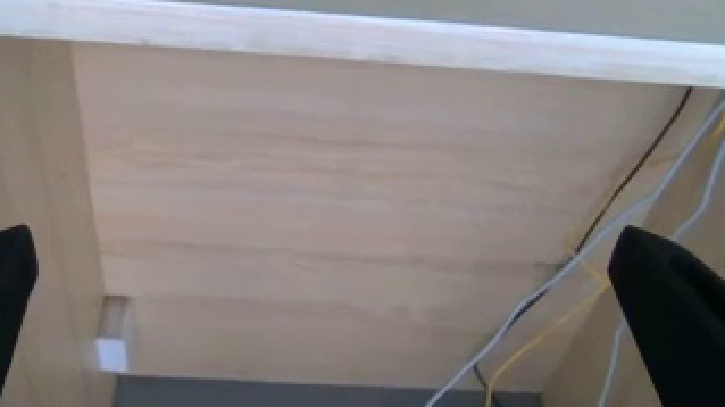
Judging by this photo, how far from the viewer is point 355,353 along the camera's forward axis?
1.234 meters

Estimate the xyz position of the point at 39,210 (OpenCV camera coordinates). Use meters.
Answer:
(-0.316, 0.007, 0.725)

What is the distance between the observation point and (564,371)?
4.114ft

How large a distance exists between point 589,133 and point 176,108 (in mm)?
498

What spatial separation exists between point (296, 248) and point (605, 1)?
0.789m

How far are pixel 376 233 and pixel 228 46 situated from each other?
0.797m

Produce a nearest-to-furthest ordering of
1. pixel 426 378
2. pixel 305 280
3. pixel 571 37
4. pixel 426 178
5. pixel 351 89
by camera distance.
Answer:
pixel 571 37
pixel 351 89
pixel 426 178
pixel 305 280
pixel 426 378

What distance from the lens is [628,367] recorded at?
3.544ft

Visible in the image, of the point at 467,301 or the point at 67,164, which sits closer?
the point at 67,164

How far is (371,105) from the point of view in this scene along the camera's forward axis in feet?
3.007

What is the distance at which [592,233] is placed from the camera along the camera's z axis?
1.085 meters

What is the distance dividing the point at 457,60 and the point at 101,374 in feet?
3.174

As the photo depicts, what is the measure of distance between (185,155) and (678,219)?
24.32 inches

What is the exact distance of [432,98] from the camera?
0.921 meters

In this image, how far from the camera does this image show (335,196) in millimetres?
1005

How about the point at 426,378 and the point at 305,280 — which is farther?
the point at 426,378

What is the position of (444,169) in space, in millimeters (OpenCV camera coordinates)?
(103, -40, 992)

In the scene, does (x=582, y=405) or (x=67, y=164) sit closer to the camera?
(x=67, y=164)

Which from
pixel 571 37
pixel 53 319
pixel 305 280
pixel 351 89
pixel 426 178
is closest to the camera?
pixel 571 37

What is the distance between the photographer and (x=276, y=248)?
1058 millimetres

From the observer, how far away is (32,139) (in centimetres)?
69.8

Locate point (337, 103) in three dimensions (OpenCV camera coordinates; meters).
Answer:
(-0.029, -0.114, 0.909)

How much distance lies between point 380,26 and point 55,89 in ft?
1.967
